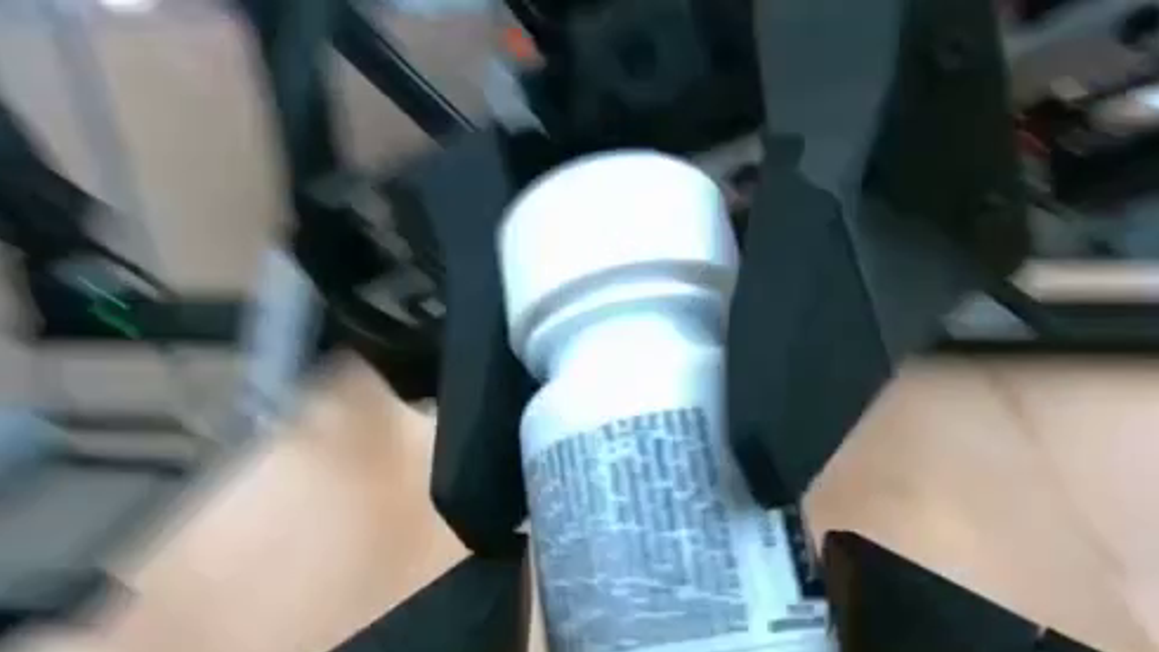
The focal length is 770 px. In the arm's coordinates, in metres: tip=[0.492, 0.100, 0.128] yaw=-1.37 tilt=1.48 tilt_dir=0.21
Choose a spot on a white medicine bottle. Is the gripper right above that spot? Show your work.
White medicine bottle: pixel (655, 520)
Where the gripper would land: (675, 559)
Offset right in the image ≈ -0.004 m
Offset up in the image ≈ -0.020 m (as if seen from straight overhead; perspective puts the point's pixel above the landing spot)
Image right, in the arm's axes = (cos(yaw), sin(yaw)) = (cos(-1.37), sin(-1.37)) = (0.199, -0.980)
Image up, in the arm's axes = (-sin(yaw), cos(yaw)) = (0.980, 0.199)
Move = offset right · image right + offset up · image up = -0.004 · (0.199, -0.980) + (-0.020) · (0.980, 0.199) = (-0.020, 0.000) m
New position = tip + move = (0.492, 0.100) + (-0.020, 0.000) = (0.472, 0.100) m
Length of the move = √((-0.020)² + 0.000²) = 0.02000 m
Lined up (within 0.02 m)? 0.02000 ≥ 0.02, so no
